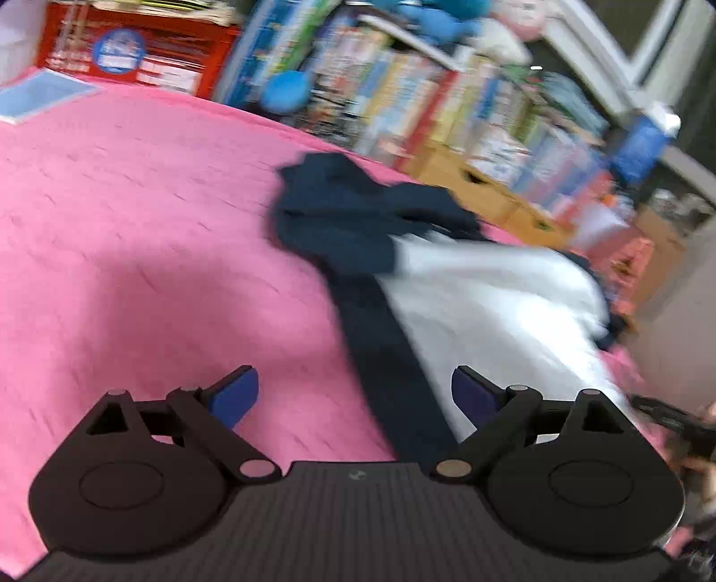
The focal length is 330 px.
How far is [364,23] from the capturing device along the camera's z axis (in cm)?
39.6

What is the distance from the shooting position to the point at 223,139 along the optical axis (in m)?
0.353

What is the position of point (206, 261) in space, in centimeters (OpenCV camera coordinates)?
(-10.0, -2.0, 20.7)

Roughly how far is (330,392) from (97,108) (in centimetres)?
42.8

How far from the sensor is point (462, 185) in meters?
0.592

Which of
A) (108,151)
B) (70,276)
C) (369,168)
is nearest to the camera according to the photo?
(70,276)

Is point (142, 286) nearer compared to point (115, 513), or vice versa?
point (115, 513)

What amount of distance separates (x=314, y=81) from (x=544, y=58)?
1.933 feet

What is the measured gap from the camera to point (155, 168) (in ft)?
0.817

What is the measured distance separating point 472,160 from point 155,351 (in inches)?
23.41

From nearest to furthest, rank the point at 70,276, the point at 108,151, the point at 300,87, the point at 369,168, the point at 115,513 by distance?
the point at 115,513 → the point at 70,276 → the point at 108,151 → the point at 300,87 → the point at 369,168

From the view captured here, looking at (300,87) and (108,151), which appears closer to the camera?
(108,151)

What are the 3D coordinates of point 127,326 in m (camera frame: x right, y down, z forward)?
(-0.119, 0.018, 0.144)

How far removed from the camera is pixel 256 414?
15.0 cm

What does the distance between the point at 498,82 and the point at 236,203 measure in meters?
0.563

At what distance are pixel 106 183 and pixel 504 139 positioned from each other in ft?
2.029

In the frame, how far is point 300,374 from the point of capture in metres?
0.181

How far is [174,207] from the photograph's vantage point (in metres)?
0.226

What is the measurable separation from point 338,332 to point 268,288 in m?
0.055

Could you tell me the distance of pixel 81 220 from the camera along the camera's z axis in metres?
0.168

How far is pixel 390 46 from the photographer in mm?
442

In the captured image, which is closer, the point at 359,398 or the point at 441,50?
the point at 359,398

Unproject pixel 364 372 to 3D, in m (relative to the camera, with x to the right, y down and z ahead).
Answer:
(0.005, 0.050, 0.200)
